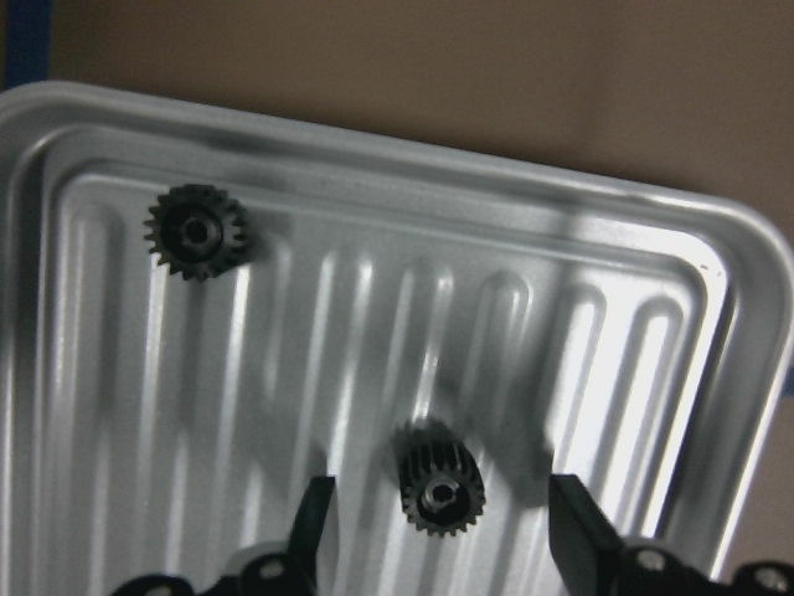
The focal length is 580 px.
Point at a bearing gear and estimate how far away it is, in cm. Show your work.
Pixel: (200, 235)
Edge pixels: (145, 239), (246, 226)
Span in pixels = sqrt((246 - 145)^2 + (239 - 226)^2) = 102 px
Physical span ≈ 2.2 cm
Distance = focal length * physical span / span in pixels = 580 * 2.2 / 102 = 12.5 cm
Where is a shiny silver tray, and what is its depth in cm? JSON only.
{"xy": [591, 325], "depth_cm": 14.8}
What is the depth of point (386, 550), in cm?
15.9
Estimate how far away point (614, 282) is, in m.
0.146
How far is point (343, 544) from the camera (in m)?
0.158
